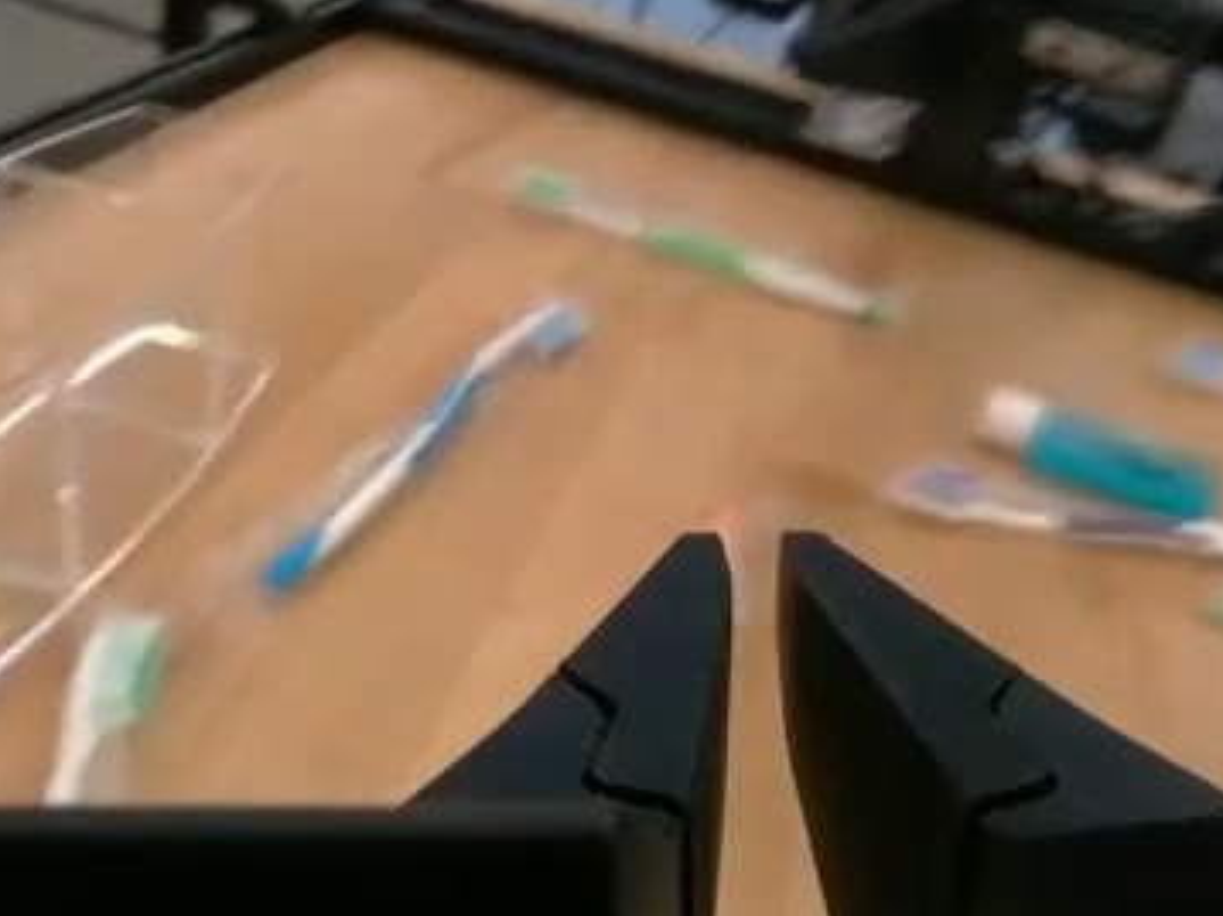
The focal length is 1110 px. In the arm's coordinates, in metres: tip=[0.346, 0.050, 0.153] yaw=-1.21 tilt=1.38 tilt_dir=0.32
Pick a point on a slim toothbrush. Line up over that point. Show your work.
Slim toothbrush: at (944, 490)
Where the gripper would land: below the picture
Offset right in the picture ≈ 0.133 m
Offset up in the picture ≈ 0.244 m
Picture right, in the arm's axes = (cos(yaw), sin(yaw)) = (cos(-1.21), sin(-1.21)) = (0.353, -0.936)
Picture up, in the arm's axes = (-sin(yaw), cos(yaw)) = (0.936, 0.353)
Move = offset right * picture right + offset up * picture up = 0.133 * (0.353, -0.936) + 0.244 * (0.936, 0.353) = (0.275, -0.038) m
New position = tip + move = (0.346, 0.050) + (0.275, -0.038) = (0.621, 0.012) m
Distance to move = sqrt(0.275^2 + (-0.038)^2) = 0.278 m
Lined up before moving (within 0.02 m)? 0.278 >= 0.02, so no
